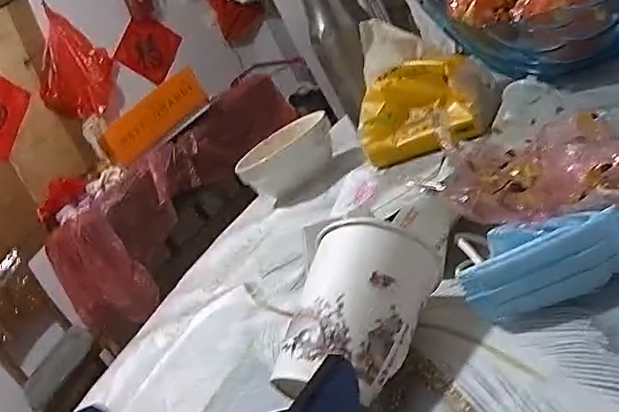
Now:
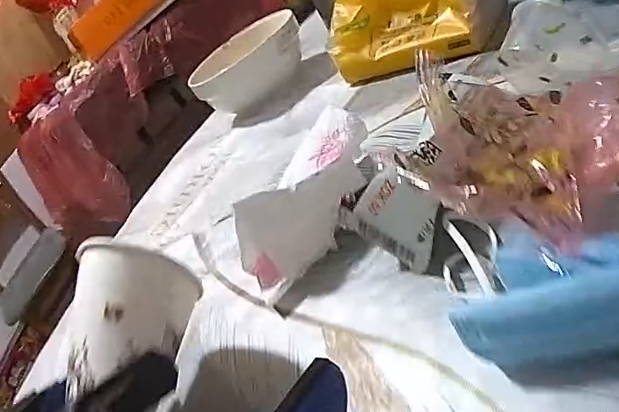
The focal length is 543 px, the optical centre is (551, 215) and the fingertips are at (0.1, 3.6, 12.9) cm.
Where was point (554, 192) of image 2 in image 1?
[532, 206]
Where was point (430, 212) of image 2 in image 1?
[445, 228]
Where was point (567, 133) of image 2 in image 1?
[542, 168]
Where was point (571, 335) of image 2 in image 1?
[542, 281]
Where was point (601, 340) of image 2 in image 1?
[563, 287]
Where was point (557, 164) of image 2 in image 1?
[534, 189]
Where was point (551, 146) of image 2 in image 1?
[531, 177]
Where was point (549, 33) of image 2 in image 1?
[529, 105]
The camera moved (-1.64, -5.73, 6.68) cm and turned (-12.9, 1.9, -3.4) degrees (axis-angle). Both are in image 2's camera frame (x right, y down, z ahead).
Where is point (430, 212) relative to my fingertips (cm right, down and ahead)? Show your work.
Same point in image 1: (445, 228)
Lens distortion: small
Corrected for the turn = (445, 228) rotated by (12.9, -1.9, 3.4) degrees = (427, 97)
Shift in y = 97 - 212 = -115 px
Pixels from centre = 97 - 215 = -118 px
Depth = (focal length * move down - pixels from centre * move ahead) / shift = (543 * (-5.73) - (-118) * 6.68) / (-115) = (-3111.39 - (-788.24)) / (-115) = -2323.15 / (-115) = 20.2 cm
Right of the camera = (x - centre x) * depth / focal length = (430 - 551) * 20.2 / 543 = -4.5 cm
Down from the camera = (y - centre y) * depth / focal length = (212 - 215) * 20.2 / 543 = -0.1 cm
From the fingertips = (right, down, depth) - fingertips = (-4.5, -0.1, 20.2) - (0.1, 3.6, 12.9) = (-4.6, -3.7, 7.3) cm
Between the fingers? no
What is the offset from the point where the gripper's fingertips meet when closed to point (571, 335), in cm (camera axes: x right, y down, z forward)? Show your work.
Same point in image 1: (542, 281)
Lens distortion: small
Corrected for the turn = (542, 281) rotated by (12.9, -1.9, 3.4) degrees = (524, 157)
Shift in y = 157 - 335 = -178 px
Pixels from centre = 157 - 215 = -58 px
Depth = (focal length * move down - pixels from centre * move ahead) / shift = (543 * (-5.73) - (-58) * 6.68) / (-178) = (-3111.39 - (-387.44)) / (-178) = -2723.95 / (-178) = 15.3 cm
Right of the camera = (x - centre x) * depth / focal length = (571 - 551) * 15.3 / 543 = 0.6 cm
Down from the camera = (y - centre y) * depth / focal length = (335 - 215) * 15.3 / 543 = 3.4 cm
From the fingertips = (right, down, depth) - fingertips = (0.6, 3.4, 15.3) - (0.1, 3.6, 12.9) = (0.5, -0.2, 2.4) cm
Between the fingers? no
